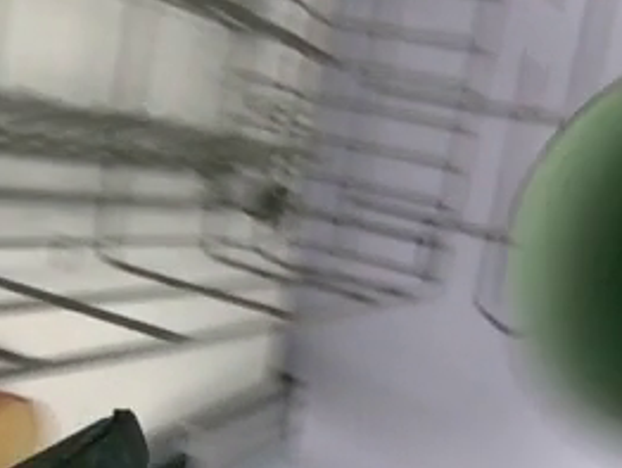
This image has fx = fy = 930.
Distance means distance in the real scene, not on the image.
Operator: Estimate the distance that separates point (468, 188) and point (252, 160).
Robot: Point (468, 188) and point (252, 160) are 20.1 centimetres apart.
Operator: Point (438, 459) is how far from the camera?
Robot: The range from the camera to point (438, 459) is 86.5 centimetres.
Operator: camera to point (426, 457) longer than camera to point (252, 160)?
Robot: Yes
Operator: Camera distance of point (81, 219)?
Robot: Point (81, 219) has a depth from the camera of 58.8 centimetres.
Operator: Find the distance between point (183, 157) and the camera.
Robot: Relative to the camera, point (183, 157) sits at a depth of 66.5 centimetres.
